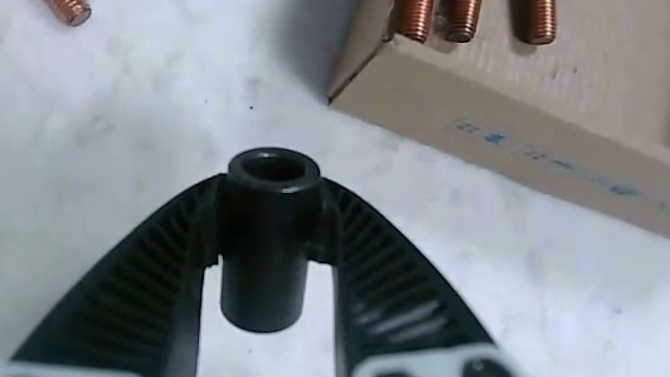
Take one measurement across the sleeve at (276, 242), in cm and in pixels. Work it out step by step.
True span: about 4.2 cm
Edges: (272, 147), (280, 331)
Apparent span = sqrt((280 - 272)^2 + (331 - 147)^2) = 184 px
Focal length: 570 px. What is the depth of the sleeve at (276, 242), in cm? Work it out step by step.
Distance = focal length * true span / apparent span = 570 * 4.2 / 184 = 13.0 cm
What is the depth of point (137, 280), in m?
0.099
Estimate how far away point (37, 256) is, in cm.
15.7
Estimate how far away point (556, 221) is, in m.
0.191
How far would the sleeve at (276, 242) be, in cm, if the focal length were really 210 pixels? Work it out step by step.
Distance = focal length * true span / apparent span = 210 * 4.2 / 184 = 4.8 cm
